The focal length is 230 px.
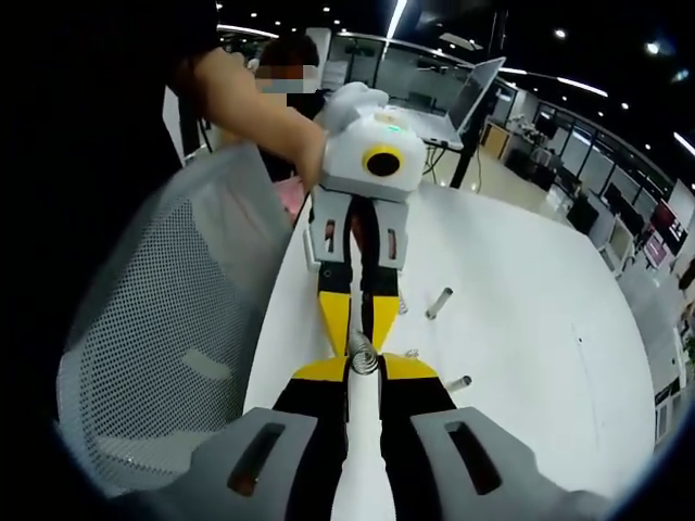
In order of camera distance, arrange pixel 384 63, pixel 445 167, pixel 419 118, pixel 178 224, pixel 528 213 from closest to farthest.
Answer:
pixel 178 224
pixel 419 118
pixel 528 213
pixel 445 167
pixel 384 63

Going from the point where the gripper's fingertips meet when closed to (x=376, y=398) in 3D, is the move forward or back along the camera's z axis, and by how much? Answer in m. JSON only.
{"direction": "forward", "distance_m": 0.087}

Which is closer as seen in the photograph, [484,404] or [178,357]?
[178,357]

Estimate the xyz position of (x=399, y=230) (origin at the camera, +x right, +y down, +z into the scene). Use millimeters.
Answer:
(35, -22, 191)

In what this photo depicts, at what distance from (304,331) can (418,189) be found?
1.524 feet

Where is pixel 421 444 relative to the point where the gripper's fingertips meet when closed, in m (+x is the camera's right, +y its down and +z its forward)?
(0.012, -0.015, -0.084)

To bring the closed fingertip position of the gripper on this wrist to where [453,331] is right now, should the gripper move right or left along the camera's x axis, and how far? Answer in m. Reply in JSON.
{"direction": "right", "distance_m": 0.128}

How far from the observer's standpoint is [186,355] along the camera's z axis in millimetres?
168

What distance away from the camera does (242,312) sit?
25.6 cm

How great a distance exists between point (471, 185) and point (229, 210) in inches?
123.84

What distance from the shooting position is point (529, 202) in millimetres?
2897

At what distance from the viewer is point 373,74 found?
398.7cm

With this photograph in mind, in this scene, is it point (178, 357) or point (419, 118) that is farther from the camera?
point (419, 118)

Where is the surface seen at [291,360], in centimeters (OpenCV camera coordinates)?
(-7.2, 11.5, 22.9)

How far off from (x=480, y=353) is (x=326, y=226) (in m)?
0.26

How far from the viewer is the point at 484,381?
0.23 meters

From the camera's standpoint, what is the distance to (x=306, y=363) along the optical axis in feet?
0.76

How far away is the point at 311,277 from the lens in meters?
0.32

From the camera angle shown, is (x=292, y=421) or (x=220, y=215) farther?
(x=220, y=215)

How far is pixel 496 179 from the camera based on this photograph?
127.18 inches

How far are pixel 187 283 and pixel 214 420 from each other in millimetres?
153

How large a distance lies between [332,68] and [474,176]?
13.179ft

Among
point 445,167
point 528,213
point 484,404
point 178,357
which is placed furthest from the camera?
point 445,167

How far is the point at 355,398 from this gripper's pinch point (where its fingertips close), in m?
0.12

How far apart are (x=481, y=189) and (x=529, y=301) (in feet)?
9.52

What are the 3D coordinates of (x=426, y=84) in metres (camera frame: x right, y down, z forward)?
(1.557, -3.893, 3.943)

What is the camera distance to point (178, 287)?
178 millimetres
